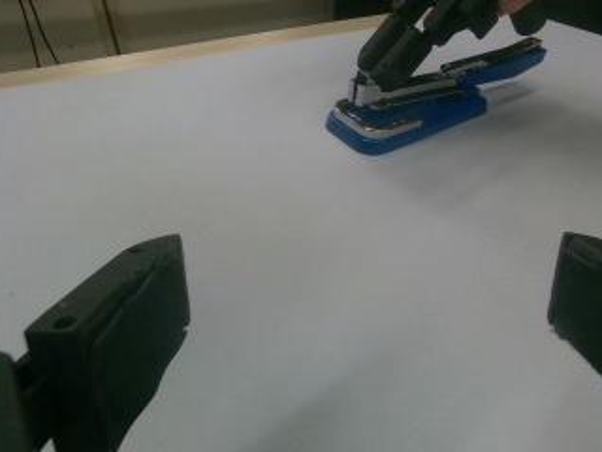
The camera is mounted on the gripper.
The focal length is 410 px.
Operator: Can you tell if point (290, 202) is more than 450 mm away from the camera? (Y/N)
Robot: N
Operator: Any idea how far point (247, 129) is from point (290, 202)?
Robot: 88 mm
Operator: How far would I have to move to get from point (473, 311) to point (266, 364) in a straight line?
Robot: 95 mm
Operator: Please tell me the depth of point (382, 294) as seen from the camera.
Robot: 188 mm
